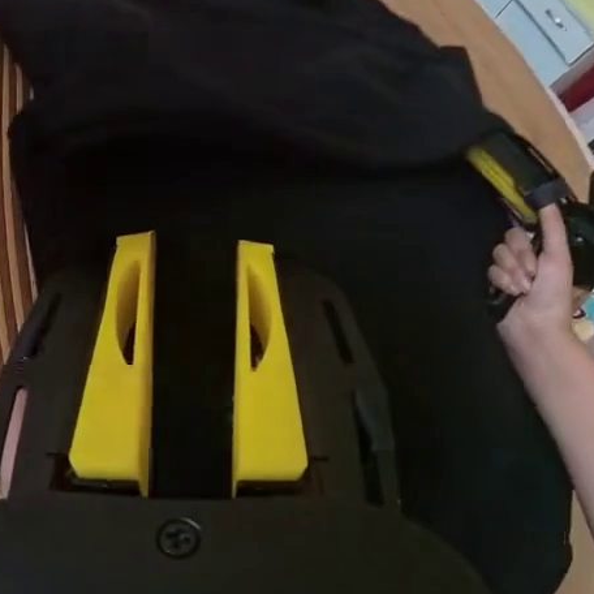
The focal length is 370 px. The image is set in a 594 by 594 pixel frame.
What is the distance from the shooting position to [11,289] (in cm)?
13.8

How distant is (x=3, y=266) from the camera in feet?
0.451

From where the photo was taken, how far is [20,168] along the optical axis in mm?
149

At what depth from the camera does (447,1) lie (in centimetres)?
67.0

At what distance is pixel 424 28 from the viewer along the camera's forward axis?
20.12 inches
